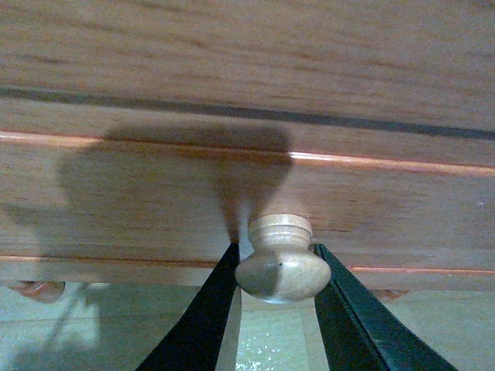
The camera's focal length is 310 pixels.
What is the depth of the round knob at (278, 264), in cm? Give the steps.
Physical span ≈ 2.2 cm
Opposite edges: (258, 219), (295, 301)
Span in pixels = √((295 - 258)² + (301 - 219)²) = 90 px
Depth = focal length × physical span / span in pixels = 310 × 2.2 / 90 = 7.6 cm
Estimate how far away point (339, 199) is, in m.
0.073
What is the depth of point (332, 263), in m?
0.085
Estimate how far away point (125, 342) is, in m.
0.352
